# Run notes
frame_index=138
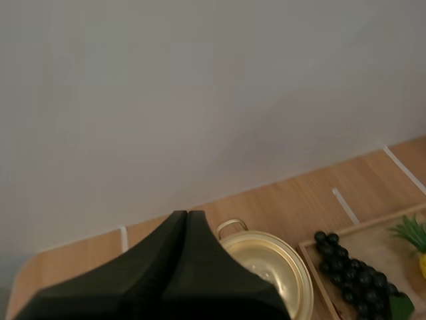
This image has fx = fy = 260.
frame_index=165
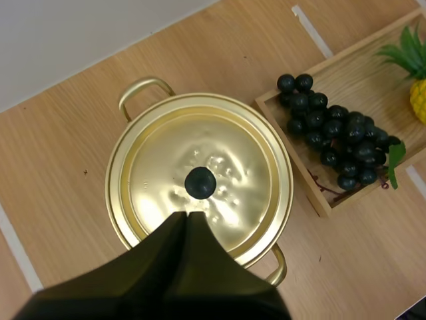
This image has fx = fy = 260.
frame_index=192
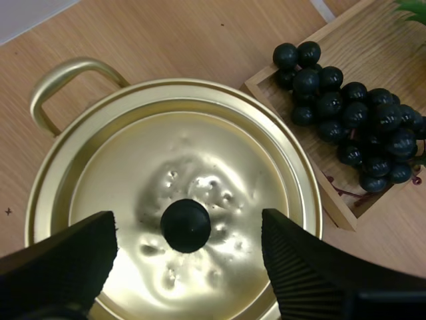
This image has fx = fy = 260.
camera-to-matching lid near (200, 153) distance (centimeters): 16
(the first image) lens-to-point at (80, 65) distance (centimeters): 28
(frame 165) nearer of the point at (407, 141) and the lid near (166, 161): lid near (166, 161)
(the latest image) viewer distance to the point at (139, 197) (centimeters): 15
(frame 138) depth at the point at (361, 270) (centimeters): 41
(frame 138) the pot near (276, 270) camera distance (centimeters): 39
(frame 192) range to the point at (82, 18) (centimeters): 23
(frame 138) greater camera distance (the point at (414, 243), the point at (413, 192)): point at (413, 192)
